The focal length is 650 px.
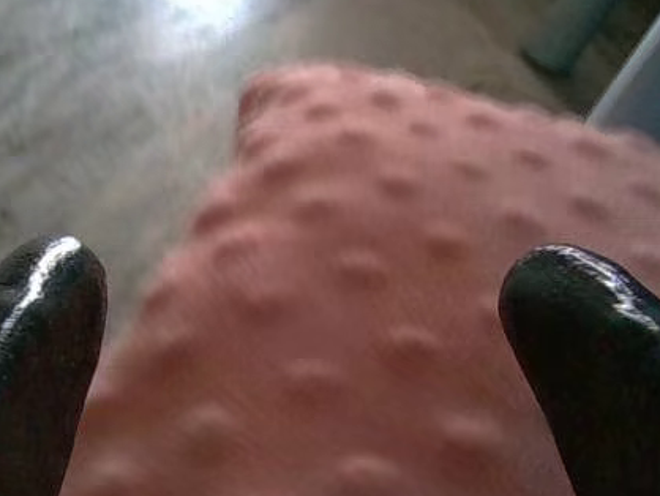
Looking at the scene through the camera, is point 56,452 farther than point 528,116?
No

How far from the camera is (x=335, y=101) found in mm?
184

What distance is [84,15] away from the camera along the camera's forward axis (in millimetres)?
736

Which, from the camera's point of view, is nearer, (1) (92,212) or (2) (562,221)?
(2) (562,221)

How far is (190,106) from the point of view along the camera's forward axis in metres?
0.681

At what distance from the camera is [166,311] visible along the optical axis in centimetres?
12.8

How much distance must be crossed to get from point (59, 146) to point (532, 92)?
643mm

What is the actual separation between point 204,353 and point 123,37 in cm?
70.0

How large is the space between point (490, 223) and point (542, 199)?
2.1 centimetres

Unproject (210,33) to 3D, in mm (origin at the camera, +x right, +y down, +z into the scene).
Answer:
(-147, -263, 781)

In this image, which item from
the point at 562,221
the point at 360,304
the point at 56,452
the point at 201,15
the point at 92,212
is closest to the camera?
the point at 56,452

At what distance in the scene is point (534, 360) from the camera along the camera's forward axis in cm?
9.9

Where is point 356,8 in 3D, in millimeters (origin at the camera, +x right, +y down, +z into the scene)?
(36, -339, 918)

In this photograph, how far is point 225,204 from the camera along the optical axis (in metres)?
0.152

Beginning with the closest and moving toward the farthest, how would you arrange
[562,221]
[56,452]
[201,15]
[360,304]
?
[56,452] < [360,304] < [562,221] < [201,15]

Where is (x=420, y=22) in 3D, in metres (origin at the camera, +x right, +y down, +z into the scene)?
(0.129, -0.324, 0.942)

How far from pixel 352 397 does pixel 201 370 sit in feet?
0.088

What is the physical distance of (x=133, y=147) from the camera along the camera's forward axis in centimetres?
61.8

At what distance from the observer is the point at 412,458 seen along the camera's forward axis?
0.346ft

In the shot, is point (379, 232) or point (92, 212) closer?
point (379, 232)

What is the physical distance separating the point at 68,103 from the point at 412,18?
530 mm

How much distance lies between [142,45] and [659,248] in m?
0.685

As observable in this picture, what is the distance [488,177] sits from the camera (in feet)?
0.534
